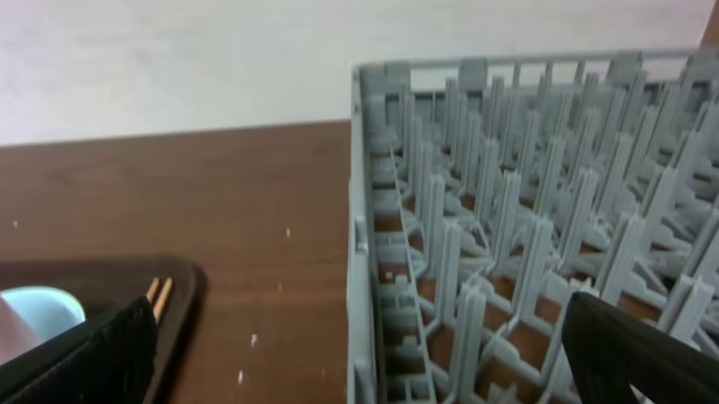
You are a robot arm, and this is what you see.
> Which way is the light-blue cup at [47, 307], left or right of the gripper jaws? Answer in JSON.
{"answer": "left"}
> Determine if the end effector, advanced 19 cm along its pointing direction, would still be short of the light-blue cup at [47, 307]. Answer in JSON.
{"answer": false}
